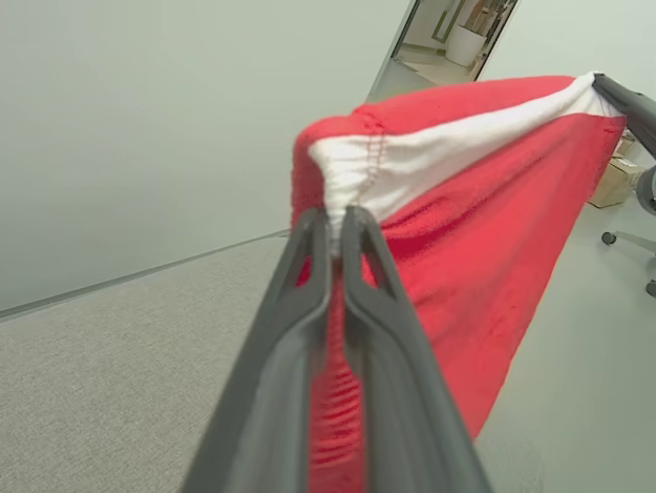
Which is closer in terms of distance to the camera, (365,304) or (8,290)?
(365,304)

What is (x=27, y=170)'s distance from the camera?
741 mm

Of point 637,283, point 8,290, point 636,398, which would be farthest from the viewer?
point 637,283

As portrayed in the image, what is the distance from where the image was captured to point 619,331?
2.516 meters

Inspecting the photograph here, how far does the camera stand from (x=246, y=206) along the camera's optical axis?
1.236 metres

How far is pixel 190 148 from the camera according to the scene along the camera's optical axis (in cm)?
96.9

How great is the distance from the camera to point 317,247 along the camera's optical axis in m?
0.094

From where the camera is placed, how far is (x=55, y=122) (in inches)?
28.64

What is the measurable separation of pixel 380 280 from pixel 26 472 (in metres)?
0.436

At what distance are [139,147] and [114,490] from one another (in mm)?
601

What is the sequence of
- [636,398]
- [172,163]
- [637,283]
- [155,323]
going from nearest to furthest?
[155,323], [172,163], [636,398], [637,283]

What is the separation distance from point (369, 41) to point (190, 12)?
0.543 m

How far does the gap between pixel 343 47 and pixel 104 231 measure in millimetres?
651

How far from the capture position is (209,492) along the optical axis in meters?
0.055

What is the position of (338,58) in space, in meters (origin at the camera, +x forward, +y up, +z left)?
(1.152, 0.434, -0.025)

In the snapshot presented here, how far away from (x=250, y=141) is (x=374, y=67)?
0.414m

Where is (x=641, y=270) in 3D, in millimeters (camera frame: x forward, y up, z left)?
(3363, -154, -2029)

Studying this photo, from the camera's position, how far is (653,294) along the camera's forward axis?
10.073 ft

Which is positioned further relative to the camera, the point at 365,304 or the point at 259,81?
the point at 259,81

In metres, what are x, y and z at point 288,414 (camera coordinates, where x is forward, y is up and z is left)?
(0.066, -0.021, 0.005)

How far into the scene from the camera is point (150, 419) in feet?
1.607

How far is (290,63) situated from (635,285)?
287.4 centimetres

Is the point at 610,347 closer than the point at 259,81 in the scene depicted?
No
